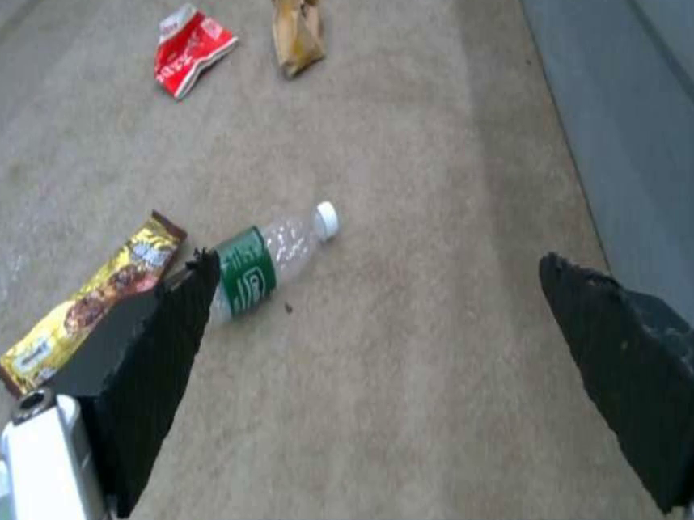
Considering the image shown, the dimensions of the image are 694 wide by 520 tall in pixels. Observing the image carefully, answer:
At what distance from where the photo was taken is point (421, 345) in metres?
0.404

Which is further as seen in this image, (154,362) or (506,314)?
(506,314)

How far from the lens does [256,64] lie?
71.4 centimetres

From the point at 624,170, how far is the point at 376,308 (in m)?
0.268

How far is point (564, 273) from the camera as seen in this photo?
11.2 centimetres

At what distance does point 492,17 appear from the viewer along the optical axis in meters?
0.737

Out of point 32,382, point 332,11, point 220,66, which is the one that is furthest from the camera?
point 332,11

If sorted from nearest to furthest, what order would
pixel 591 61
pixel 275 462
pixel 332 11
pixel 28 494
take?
pixel 28 494
pixel 275 462
pixel 591 61
pixel 332 11

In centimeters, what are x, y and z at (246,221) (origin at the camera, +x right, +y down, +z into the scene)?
(-13.1, -3.8, 51.4)

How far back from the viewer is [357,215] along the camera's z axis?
504mm

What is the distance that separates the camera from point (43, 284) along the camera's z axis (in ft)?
1.595

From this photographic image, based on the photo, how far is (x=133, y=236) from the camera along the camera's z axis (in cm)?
49.5

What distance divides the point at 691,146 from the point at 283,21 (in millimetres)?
606

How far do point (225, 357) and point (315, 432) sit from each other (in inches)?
4.68

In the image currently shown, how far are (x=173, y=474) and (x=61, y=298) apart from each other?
244 mm

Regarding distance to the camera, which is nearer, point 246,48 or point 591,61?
point 591,61

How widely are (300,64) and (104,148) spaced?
1.076 feet

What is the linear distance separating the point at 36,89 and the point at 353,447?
777mm

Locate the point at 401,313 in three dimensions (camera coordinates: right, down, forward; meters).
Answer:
(0.059, 0.043, 0.425)

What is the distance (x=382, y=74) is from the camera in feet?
2.180

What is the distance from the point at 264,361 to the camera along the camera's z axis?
40.9 cm

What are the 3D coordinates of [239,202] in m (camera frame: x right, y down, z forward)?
(-0.146, -0.058, 0.533)

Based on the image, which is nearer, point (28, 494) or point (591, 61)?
point (28, 494)
